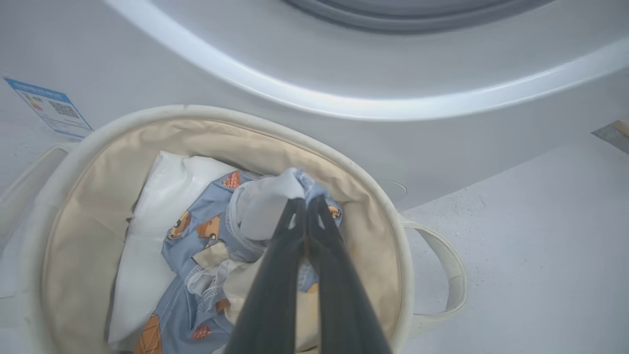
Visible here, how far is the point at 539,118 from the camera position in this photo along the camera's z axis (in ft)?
0.744

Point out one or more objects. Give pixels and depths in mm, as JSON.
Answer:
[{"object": "plain white cushion", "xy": [162, 196], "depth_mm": 280}, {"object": "basket", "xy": [246, 120], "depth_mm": 257}, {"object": "clothes", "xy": [206, 231], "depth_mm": 257}]

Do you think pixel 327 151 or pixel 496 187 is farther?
pixel 496 187

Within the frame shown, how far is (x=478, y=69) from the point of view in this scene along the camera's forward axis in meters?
0.209

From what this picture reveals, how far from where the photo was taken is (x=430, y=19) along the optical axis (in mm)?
176

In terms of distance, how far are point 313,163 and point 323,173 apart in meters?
0.018

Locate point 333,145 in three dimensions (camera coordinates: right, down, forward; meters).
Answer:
(0.025, -0.031, 0.300)

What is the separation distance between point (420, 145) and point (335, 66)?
142 millimetres

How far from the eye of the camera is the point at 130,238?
26.4 cm

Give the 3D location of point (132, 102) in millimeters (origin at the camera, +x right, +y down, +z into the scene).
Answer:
(-199, -76, 263)

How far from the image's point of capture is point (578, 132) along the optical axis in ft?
0.782

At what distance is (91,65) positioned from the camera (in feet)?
0.717

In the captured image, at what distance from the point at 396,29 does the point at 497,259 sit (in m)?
0.650

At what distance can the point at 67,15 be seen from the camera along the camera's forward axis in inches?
6.83

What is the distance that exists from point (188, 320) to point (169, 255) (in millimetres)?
68

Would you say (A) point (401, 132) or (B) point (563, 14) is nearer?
(B) point (563, 14)

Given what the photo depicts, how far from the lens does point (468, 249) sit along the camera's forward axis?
56.5 cm

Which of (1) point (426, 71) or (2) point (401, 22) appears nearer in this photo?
(2) point (401, 22)
